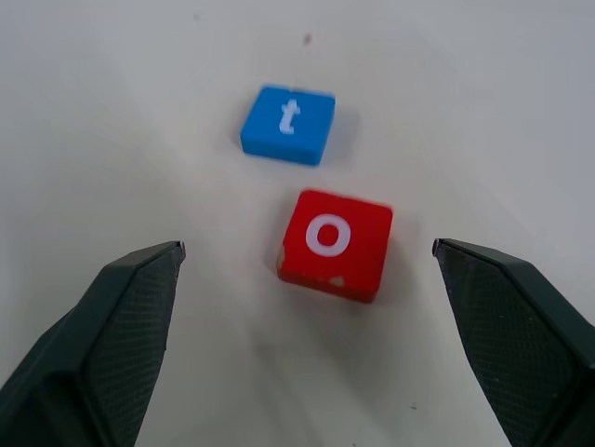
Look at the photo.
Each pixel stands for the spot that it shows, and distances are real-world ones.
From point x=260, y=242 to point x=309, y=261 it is 22 millimeters.
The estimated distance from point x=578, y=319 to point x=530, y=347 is 9 millimeters.
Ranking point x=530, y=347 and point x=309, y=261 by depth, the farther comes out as point x=309, y=261.
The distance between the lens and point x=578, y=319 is 62 millimeters.
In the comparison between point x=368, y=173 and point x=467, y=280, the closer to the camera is point x=467, y=280.
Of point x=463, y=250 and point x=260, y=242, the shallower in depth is point x=463, y=250.
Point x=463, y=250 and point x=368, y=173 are 56 millimeters apart.
